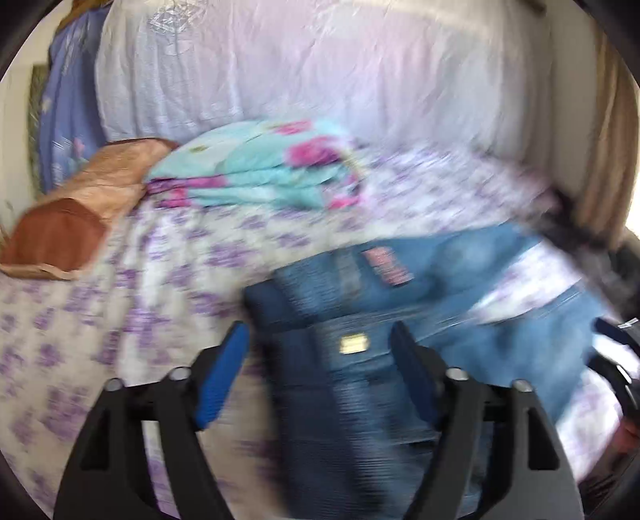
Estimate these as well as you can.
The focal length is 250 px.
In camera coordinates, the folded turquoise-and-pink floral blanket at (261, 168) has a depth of 40.6 centimetres.
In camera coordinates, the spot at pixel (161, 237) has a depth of 32.1 centimetres.
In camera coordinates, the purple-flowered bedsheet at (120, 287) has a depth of 22.3 centimetres.
